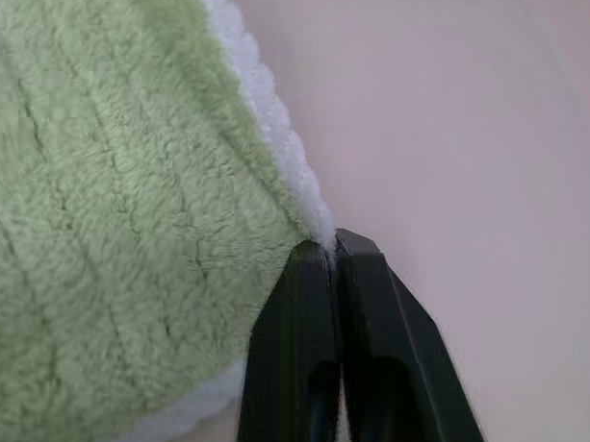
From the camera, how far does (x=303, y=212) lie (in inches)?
3.72

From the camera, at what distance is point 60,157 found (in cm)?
8.3

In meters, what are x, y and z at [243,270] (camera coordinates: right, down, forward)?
(-0.012, 0.012, 0.091)

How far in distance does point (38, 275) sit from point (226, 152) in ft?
0.160

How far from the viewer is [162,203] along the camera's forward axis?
3.49 inches

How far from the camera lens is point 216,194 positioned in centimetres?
9.3

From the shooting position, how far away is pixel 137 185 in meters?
0.088

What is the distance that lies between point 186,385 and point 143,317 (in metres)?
0.017

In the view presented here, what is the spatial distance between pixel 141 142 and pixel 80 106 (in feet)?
0.053

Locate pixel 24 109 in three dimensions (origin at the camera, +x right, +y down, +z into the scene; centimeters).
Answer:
(-6.0, -2.5, 8.3)

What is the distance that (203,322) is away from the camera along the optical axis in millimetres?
85

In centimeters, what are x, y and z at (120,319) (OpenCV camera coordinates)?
(-3.7, 2.1, 7.9)

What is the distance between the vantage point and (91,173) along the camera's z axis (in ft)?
0.279

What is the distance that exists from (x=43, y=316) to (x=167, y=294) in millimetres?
24

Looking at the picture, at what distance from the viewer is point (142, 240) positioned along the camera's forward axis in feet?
0.281

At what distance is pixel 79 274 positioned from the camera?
0.079 m
